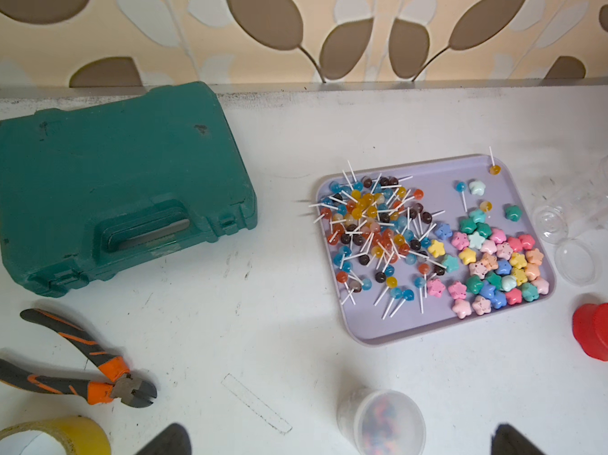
Operator: If someone wrongly assumed the lidded jar and the candies were equally far from the camera, would they underestimate or overestimate how big the candies is compared with the lidded jar?
Robot: underestimate
Operator: If the true camera distance of the candies were mistakenly recorded as the distance of the lidded jar, would the recorded value for the lidded jar be too high or too low?
Robot: too high
Operator: Someone facing the camera is told to glance toward the candies. With 12 o'clock straight ahead, should they glance nearer 3 o'clock or 9 o'clock?
Robot: 9 o'clock
Operator: If the camera pans right, will the candies drift toward the middle of the frame?
Robot: yes
Operator: Scanning the photo from top to bottom, do you reach the candies after the lidded jar?
Robot: no
